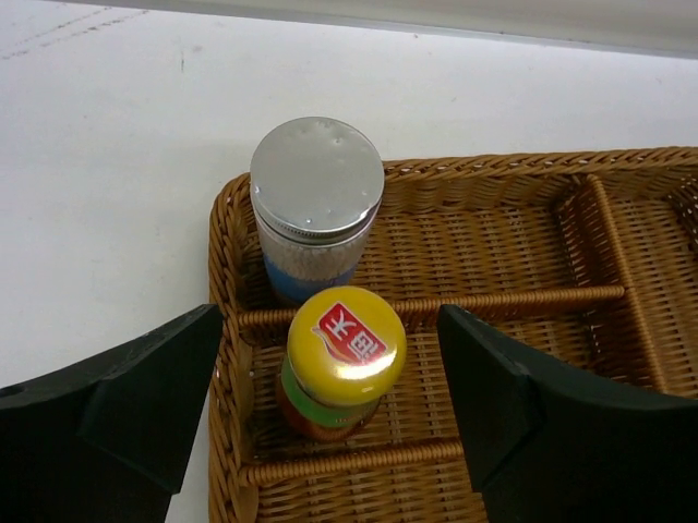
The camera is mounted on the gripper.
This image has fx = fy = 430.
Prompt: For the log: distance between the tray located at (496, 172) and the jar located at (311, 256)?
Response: 17.8 cm

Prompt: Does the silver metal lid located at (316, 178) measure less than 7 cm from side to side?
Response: Yes

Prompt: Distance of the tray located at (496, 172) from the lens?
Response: 30.4 cm

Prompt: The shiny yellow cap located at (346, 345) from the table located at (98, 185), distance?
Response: 31.8 cm

